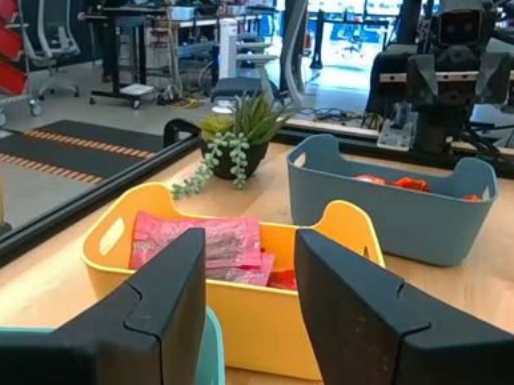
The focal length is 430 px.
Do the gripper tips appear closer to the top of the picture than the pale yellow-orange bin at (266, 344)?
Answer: yes
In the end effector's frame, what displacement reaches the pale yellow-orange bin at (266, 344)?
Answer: right: 1.9cm, then down: 13.9cm, then forward: 12.0cm
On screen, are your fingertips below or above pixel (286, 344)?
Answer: above
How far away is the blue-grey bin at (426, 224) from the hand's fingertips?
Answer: roughly 34.2cm
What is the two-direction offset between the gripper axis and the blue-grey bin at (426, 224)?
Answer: right: 18.1cm, then down: 12.7cm
